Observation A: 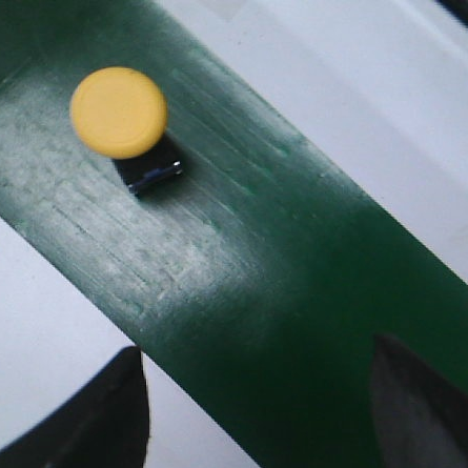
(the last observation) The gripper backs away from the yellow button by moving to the right.
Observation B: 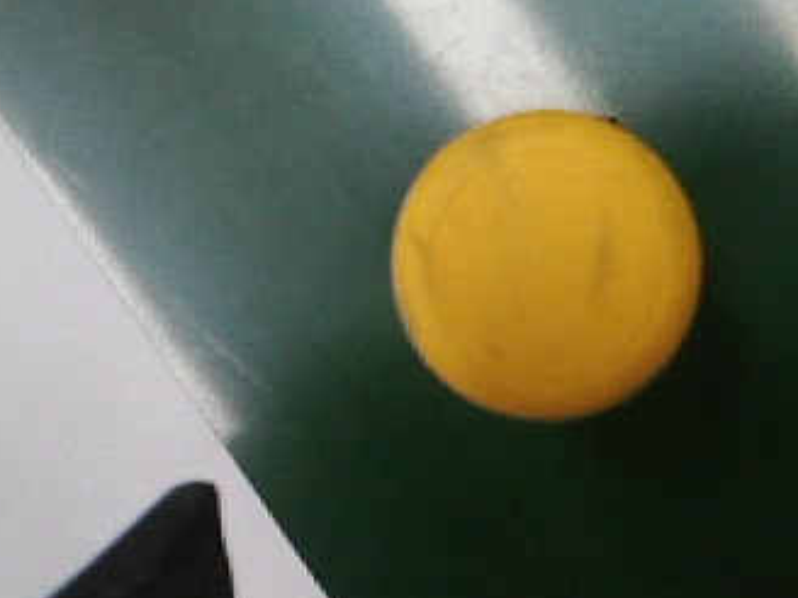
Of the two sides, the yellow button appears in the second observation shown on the right.
